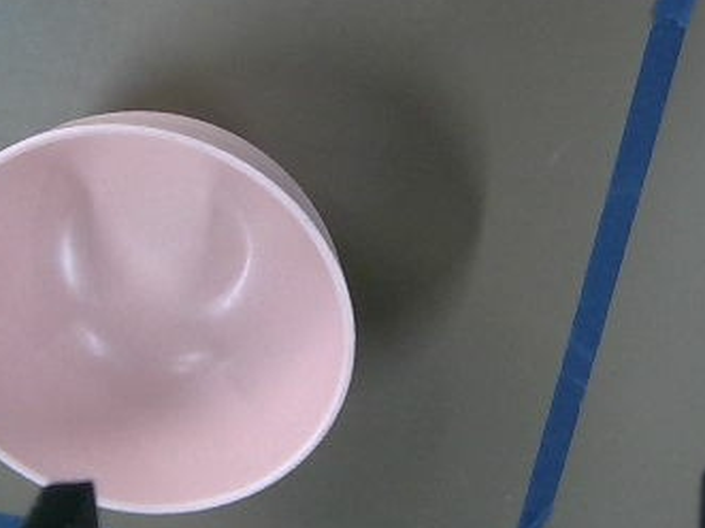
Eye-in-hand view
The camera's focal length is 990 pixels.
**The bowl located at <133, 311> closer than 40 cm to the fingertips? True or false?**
true

